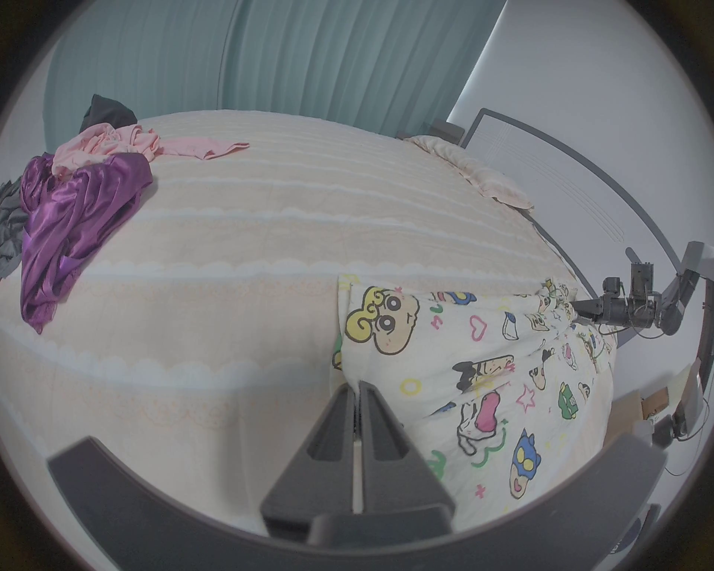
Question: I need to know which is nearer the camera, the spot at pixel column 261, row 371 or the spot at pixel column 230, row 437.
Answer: the spot at pixel column 230, row 437

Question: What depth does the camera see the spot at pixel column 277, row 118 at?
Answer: 23.0 inches

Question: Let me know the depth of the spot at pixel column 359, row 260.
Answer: 6.6 inches

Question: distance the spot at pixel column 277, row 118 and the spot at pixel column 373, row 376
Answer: 36.3 inches

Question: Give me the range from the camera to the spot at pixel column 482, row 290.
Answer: 7.9 inches

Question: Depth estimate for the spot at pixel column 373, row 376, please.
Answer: 3.9 inches

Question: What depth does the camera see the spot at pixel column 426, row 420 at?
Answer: 3.5 inches

